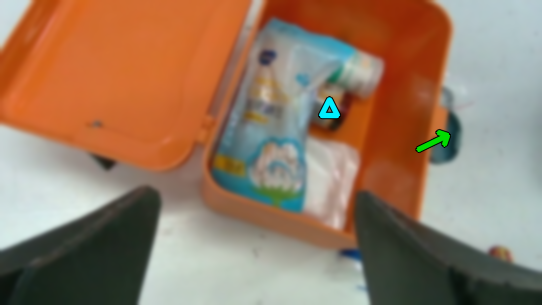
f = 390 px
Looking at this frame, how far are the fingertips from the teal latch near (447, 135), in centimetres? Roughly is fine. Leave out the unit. 23
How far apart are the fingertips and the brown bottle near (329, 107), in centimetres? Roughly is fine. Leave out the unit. 24
